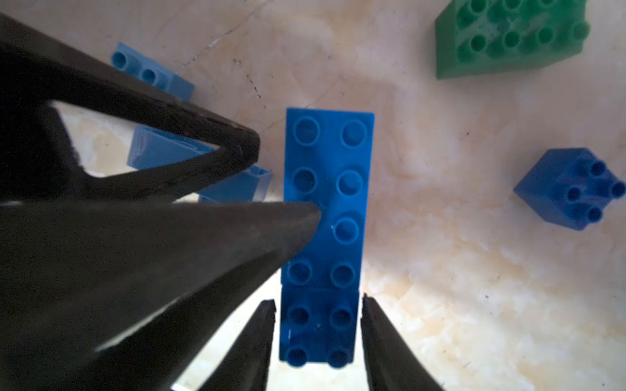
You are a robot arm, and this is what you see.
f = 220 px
1. Which half, bottom or top, does the small blue lego at (572, 189) occupy after the frame is given a three-quarter turn clockwise?
A. top
B. bottom
A
2. If the small blue lego at (572, 189) and the small dark blue brick at (318, 331) were swept leftward together in the camera's view, which of the small dark blue brick at (318, 331) or the small blue lego at (572, 189) would be at the back, liable to be bumped from behind?
A. the small dark blue brick
B. the small blue lego
B
3. Zoomed in at the bottom of this image and scrolling up, which of the small blue lego at (572, 189) or the small dark blue brick at (318, 331) comes into view first?
A. the small dark blue brick
B. the small blue lego
A
4. If the picture were flipped upside down, would the small dark blue brick at (318, 331) be below the small blue lego at (572, 189)?
A. no
B. yes
A
